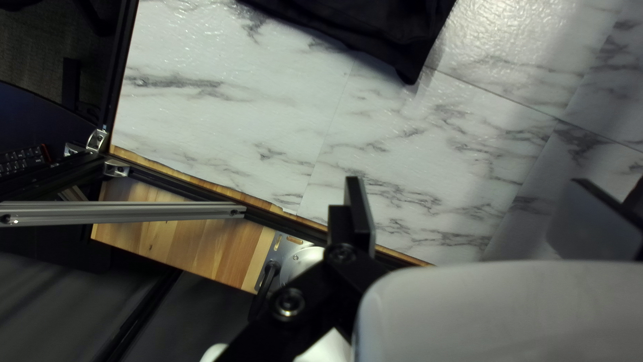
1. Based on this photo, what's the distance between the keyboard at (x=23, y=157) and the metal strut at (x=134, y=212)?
Roughly 51.0 centimetres.
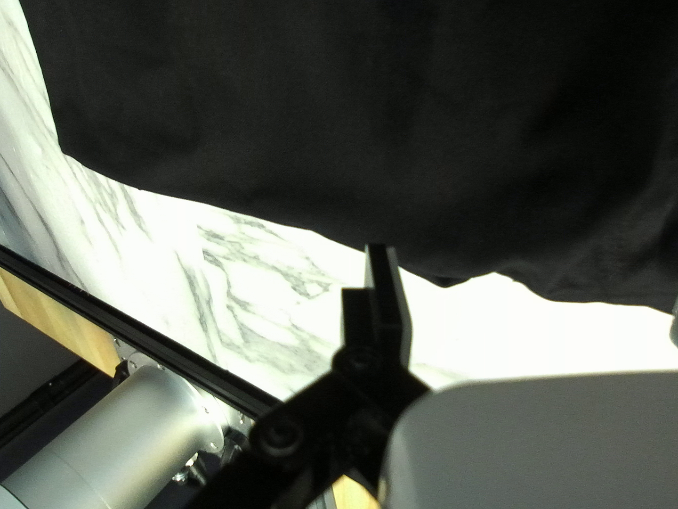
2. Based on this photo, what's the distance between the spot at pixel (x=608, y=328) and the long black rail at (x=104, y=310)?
Roughly 42.4 centimetres.
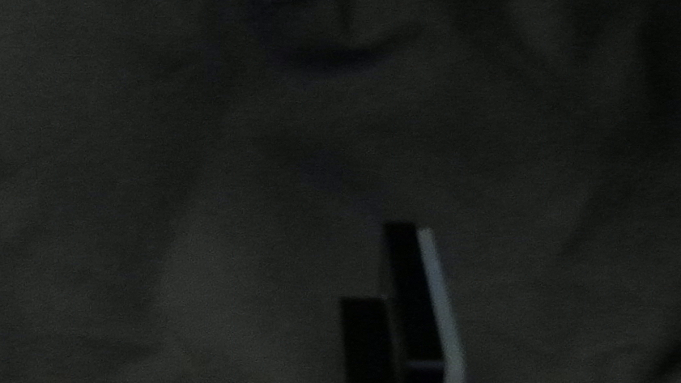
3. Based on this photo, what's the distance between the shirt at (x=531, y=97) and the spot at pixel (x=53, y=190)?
Roughly 17.3 centimetres.
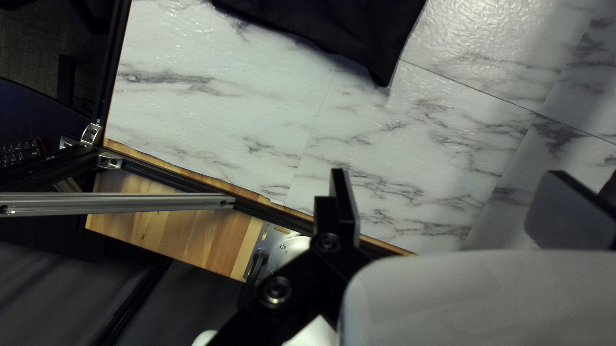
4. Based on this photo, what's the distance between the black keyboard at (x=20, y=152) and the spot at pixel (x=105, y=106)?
Roughly 37.7 centimetres.
